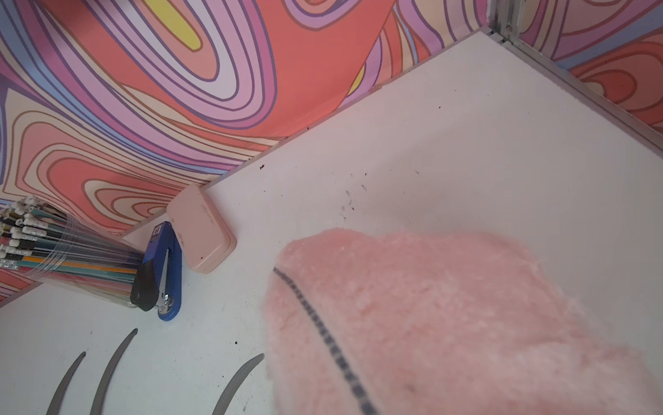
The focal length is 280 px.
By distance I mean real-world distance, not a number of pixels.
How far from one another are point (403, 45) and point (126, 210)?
0.59 metres

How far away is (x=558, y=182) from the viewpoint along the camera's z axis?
321 millimetres

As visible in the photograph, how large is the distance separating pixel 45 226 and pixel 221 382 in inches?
10.61

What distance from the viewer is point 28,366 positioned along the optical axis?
47.7 centimetres

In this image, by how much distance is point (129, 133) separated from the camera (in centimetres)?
46.3

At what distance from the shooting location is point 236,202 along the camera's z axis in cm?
49.1

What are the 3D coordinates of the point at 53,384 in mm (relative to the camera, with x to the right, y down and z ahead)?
(-443, 264, 437)

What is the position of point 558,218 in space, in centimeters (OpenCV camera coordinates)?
(24.0, 1.1, 30.2)

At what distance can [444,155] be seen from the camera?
39.1 centimetres

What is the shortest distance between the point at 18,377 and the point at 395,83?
31.51 inches

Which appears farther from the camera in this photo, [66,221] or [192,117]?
[192,117]

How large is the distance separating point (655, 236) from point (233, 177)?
55.3 cm

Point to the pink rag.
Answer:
[463,338]

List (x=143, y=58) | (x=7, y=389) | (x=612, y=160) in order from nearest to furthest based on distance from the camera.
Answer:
(x=612, y=160) < (x=143, y=58) < (x=7, y=389)

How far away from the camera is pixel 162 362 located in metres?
0.39

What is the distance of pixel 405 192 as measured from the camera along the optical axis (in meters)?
0.38

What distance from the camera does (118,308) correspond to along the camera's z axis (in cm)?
46.8

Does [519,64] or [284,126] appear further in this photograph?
[284,126]
